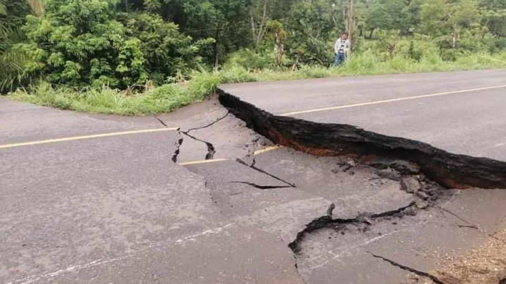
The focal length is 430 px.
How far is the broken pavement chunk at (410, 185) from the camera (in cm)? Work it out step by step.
Edges: (400, 184), (420, 184)
True span ≈ 20.8 cm
Span in pixels = 420 − 400 = 20 px
Depth = focal length × true span ÷ span in pixels = 430 × 20.8 ÷ 20 = 447.2 cm
